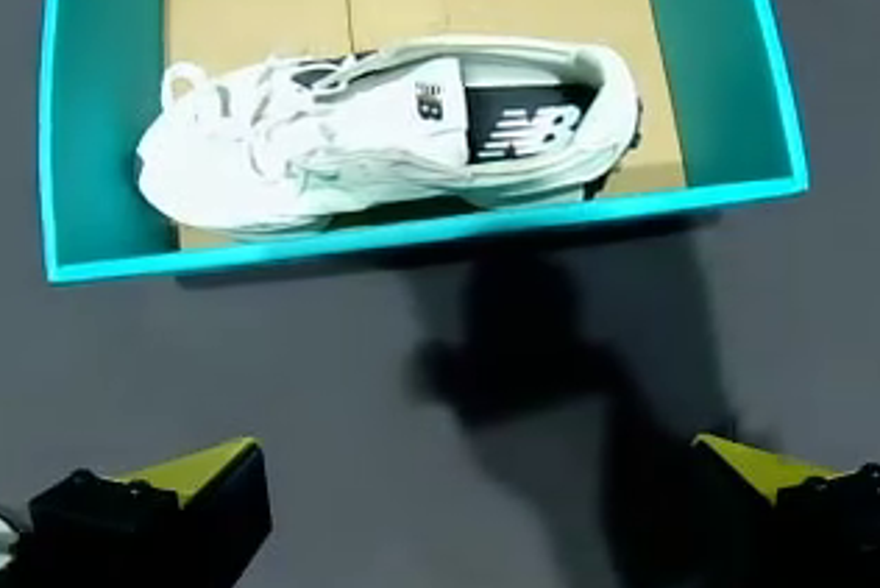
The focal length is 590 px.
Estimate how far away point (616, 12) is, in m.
0.384
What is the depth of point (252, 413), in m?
0.372
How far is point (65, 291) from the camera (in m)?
0.370
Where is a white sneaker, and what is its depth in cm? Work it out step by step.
Pixel: (385, 129)
Edges: (379, 51), (396, 206)
Size in pixels = √((396 − 379)² + (206 − 51)²) = 156 px
Real size ≈ 7.8 cm
Distance from the camera = focal length × real size ÷ size in pixels = 590 × 7.8 ÷ 156 = 29.5 cm
